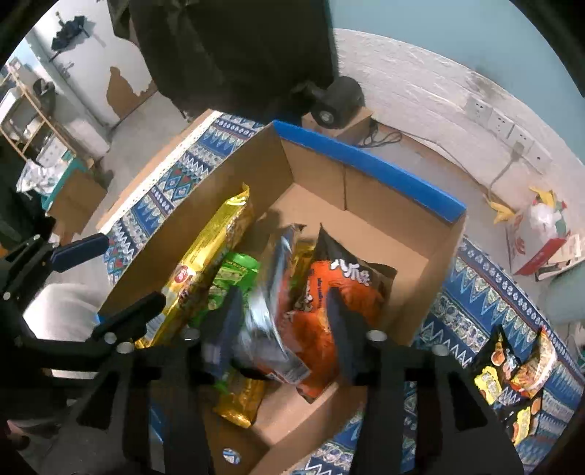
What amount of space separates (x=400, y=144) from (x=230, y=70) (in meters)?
0.674

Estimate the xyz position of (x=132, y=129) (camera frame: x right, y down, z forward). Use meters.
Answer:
(-1.259, -0.896, 1.429)

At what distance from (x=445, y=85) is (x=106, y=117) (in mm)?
2583

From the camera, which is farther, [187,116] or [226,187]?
[187,116]

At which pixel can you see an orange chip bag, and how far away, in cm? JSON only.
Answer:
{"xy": [314, 335], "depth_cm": 16.5}

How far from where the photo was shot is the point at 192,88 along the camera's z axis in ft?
1.745

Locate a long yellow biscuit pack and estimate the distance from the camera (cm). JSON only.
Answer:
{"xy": [208, 248], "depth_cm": 21.7}

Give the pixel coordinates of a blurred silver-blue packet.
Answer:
[267, 303]

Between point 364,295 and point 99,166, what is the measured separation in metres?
2.057

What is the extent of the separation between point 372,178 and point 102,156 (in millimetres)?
2123

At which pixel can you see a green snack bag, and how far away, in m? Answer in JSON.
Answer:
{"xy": [234, 274], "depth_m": 0.219}

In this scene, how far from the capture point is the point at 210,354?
7.0 cm

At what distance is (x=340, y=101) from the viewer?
0.648 metres

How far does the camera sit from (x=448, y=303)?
19.6cm

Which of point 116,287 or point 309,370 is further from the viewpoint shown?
point 116,287

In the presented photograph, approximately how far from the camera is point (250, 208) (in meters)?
0.253

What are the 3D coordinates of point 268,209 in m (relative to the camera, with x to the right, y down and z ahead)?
(-0.020, -0.038, 0.315)

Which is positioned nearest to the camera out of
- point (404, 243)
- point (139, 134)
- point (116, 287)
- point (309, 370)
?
point (309, 370)

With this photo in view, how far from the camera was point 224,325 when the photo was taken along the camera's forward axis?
8.4cm

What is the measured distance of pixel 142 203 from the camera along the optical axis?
0.393m

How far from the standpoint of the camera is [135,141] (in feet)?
4.289
